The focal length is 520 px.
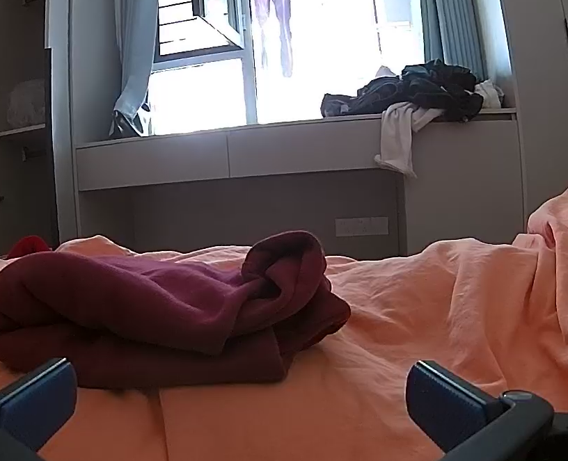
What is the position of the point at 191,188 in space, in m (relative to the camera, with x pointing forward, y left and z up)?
(2.563, 0.460, 0.210)

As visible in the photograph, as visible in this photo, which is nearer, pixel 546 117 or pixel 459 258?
pixel 459 258

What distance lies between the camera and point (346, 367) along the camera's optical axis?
0.308 m

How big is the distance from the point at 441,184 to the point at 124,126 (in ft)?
4.642

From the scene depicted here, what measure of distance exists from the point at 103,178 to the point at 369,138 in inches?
44.04

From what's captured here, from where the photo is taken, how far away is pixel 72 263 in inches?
11.30

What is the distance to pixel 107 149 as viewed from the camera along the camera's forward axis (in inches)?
82.50

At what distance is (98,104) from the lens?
2295mm

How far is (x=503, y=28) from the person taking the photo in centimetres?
182.4

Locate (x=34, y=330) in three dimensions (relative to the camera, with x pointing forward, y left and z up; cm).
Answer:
(29.1, 15.4, -6.2)

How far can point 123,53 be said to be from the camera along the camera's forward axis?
2.455 metres

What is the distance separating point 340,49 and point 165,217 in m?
1.294

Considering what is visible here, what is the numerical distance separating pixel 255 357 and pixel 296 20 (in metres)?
2.748

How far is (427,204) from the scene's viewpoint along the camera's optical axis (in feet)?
6.172

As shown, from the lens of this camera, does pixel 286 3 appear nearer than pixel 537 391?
No

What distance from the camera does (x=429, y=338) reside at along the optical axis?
16.21 inches

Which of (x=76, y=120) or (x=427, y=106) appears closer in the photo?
(x=427, y=106)

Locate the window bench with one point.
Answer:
[237, 154]
